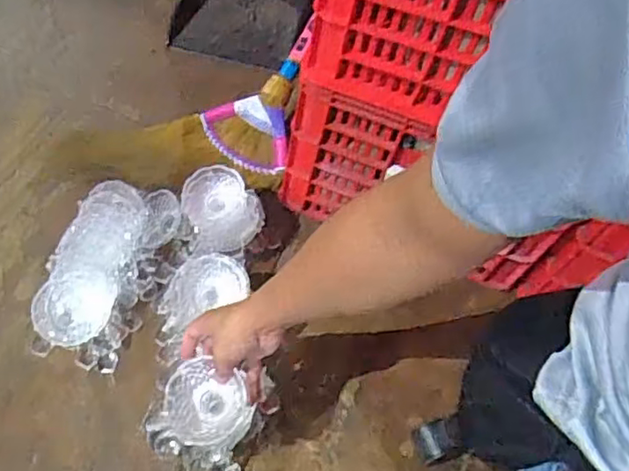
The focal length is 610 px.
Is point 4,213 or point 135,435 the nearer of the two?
point 135,435

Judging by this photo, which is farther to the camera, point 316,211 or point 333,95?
point 316,211

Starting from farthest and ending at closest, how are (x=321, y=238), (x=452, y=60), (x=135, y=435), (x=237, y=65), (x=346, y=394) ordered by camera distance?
1. (x=237, y=65)
2. (x=346, y=394)
3. (x=135, y=435)
4. (x=452, y=60)
5. (x=321, y=238)

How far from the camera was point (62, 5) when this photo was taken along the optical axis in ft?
3.952

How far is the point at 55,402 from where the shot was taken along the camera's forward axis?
81.2 cm

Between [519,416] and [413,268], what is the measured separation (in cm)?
11.9

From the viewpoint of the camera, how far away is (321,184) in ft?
3.196

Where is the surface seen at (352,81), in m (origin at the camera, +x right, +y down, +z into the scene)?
(0.046, -0.201, 0.795)

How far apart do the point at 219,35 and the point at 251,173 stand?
0.343 m

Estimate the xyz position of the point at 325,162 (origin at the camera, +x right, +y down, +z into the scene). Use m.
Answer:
(0.012, -0.112, 0.931)

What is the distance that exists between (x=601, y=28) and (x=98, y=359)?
79.1 cm

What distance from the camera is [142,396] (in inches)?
32.89

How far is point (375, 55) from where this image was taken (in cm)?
75.0

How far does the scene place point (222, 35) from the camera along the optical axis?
1225 mm

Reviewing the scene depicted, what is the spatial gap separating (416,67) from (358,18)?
0.312ft

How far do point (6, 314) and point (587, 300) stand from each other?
769 mm

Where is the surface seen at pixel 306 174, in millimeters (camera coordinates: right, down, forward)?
(-16, -98, 969)

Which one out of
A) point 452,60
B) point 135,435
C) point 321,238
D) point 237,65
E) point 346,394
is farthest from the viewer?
point 237,65

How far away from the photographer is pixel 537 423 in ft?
1.400

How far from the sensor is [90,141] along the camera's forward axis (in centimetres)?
105.3

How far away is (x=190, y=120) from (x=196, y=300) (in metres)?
0.394

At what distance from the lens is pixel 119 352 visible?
86.2 centimetres

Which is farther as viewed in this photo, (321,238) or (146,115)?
(146,115)
